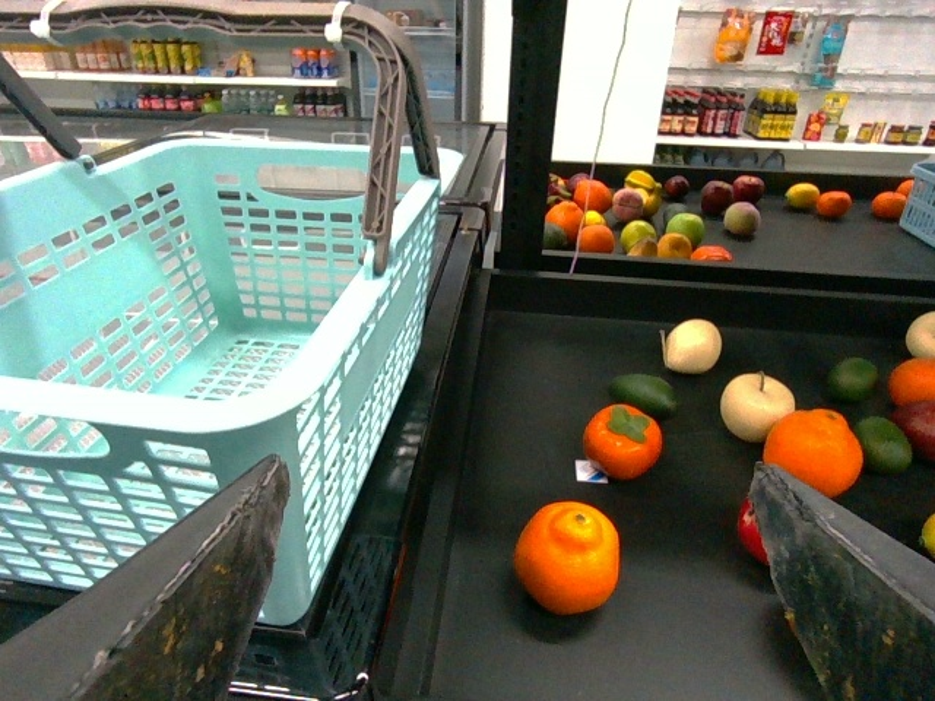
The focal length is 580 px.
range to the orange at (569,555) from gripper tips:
41.8 centimetres
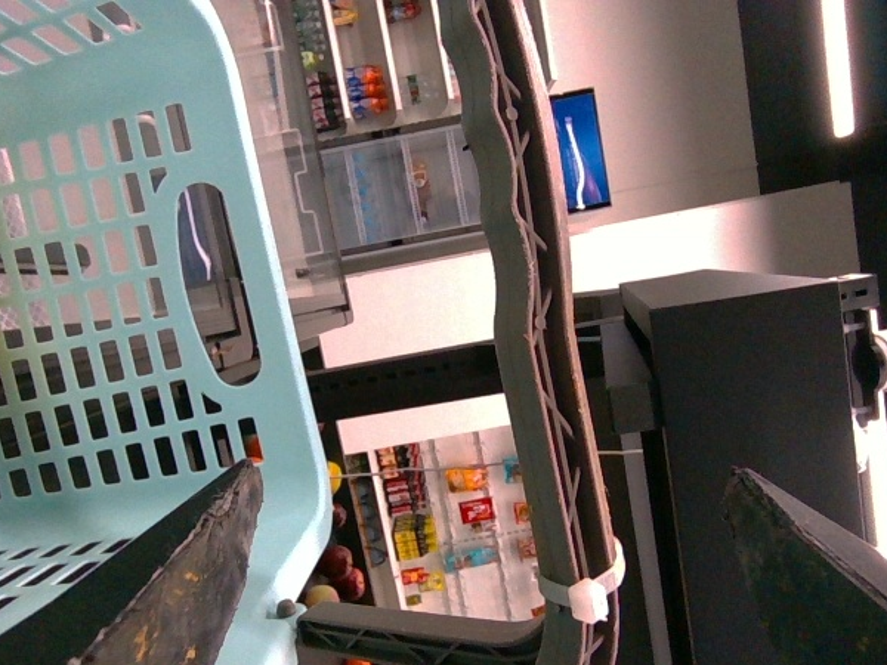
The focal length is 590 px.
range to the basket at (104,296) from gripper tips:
28.9 centimetres
